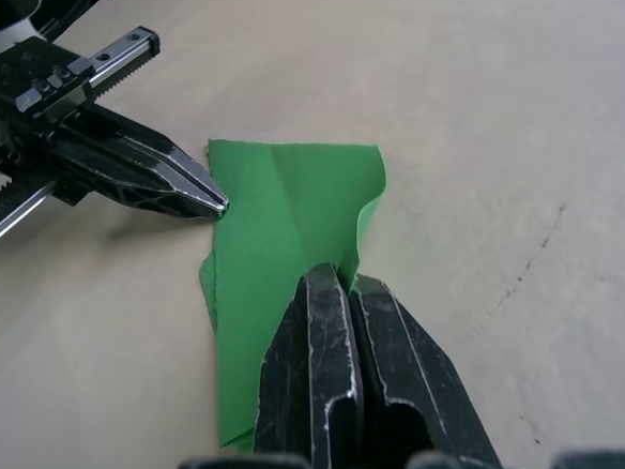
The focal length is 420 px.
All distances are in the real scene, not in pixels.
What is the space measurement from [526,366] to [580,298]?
0.067ft

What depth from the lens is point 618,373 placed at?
0.278 feet

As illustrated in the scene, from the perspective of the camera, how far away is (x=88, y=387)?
151mm

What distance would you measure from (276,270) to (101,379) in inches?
3.13

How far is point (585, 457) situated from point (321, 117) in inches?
5.84

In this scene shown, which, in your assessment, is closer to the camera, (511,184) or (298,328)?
(298,328)

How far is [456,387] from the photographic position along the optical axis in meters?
0.063

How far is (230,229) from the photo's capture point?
158 millimetres

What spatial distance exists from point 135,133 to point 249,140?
0.155 feet

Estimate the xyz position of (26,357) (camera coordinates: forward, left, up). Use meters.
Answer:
(0.178, 0.123, -0.052)

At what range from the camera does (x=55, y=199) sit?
0.230m

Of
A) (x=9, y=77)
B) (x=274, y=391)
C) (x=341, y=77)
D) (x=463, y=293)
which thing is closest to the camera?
(x=274, y=391)

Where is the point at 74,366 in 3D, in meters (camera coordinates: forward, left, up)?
(0.160, 0.091, -0.051)

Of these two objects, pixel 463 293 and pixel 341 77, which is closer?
pixel 463 293

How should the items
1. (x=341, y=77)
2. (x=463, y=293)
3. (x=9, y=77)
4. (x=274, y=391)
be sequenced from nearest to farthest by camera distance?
(x=274, y=391) < (x=463, y=293) < (x=9, y=77) < (x=341, y=77)

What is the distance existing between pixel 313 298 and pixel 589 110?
0.334 ft

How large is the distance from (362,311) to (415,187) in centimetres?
6.6

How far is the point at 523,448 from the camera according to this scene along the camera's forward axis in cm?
8.4

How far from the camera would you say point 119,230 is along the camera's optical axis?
0.195 m

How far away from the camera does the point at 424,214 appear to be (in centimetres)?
12.4

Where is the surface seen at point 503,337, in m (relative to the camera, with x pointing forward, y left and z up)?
(0.098, -0.045, -0.024)

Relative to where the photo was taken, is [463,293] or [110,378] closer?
[463,293]

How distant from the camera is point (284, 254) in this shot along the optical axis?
13.2 centimetres
